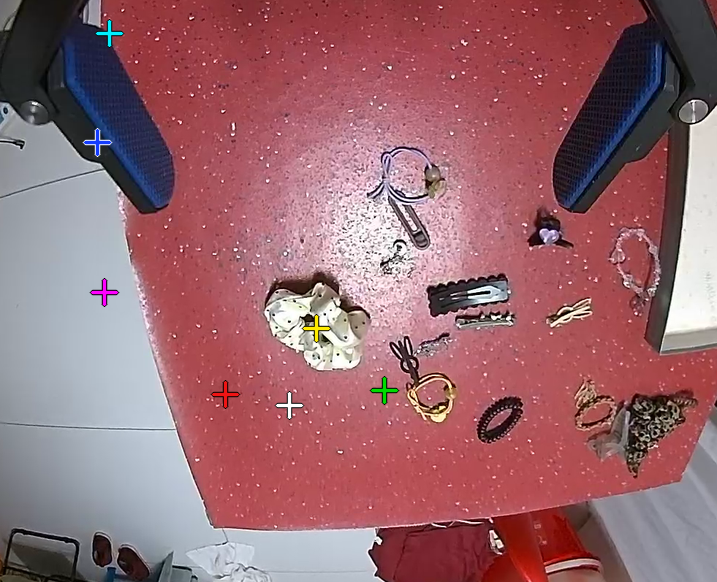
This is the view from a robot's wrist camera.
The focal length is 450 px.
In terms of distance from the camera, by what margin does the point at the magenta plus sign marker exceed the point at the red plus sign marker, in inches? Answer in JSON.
{"result_in": 21.6}
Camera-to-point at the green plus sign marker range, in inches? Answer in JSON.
{"result_in": 18.7}
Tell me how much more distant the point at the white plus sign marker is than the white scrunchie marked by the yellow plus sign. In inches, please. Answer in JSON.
{"result_in": 2.5}
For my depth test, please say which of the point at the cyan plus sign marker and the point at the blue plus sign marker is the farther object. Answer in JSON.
{"result": "point at the cyan plus sign marker"}
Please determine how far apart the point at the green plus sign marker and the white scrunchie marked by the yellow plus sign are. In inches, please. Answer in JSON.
{"result_in": 4.5}
